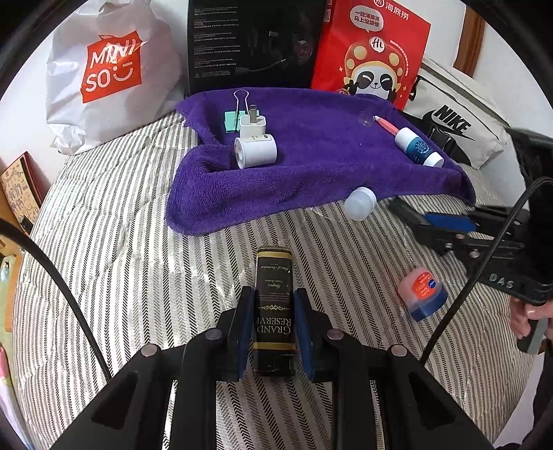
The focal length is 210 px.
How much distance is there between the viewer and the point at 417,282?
120mm

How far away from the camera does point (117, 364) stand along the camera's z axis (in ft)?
0.291

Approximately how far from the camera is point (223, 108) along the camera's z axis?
241 mm

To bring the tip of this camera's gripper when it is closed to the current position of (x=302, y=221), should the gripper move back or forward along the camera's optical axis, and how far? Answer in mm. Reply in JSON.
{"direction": "forward", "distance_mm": 33}

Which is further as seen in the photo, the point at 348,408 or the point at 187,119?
the point at 187,119

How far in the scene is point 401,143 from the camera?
24.2 cm

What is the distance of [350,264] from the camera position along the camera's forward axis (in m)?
0.146

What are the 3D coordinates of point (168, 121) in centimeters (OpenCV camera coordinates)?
(-15.5, -17.6, 25.1)

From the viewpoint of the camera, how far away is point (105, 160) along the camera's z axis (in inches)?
7.72

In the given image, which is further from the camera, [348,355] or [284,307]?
[284,307]

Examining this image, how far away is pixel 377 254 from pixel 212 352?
0.138 meters

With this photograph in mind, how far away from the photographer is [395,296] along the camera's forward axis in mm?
133

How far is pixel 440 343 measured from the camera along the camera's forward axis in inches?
4.33

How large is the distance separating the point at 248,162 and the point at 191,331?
139 millimetres

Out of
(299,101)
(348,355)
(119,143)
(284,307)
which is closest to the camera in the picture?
(348,355)

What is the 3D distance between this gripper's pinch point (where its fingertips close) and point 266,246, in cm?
3.1

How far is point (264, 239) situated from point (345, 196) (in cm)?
7.9

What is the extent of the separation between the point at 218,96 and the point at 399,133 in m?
0.261

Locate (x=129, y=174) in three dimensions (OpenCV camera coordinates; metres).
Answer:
(-0.154, -0.070, 0.182)

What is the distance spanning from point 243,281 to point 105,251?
0.117 meters

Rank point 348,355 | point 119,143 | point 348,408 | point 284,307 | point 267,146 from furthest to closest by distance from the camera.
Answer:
1. point 119,143
2. point 267,146
3. point 284,307
4. point 348,355
5. point 348,408

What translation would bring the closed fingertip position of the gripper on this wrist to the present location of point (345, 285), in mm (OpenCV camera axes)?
(49, -4, 5)

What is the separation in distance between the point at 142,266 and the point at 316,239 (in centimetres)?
12.8

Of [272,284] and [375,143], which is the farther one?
[375,143]

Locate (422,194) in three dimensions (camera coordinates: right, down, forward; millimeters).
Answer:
(179, -55, 204)

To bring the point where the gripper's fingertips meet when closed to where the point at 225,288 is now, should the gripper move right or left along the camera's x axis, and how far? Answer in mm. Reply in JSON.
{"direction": "left", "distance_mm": 29}

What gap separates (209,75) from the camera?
0.245 m
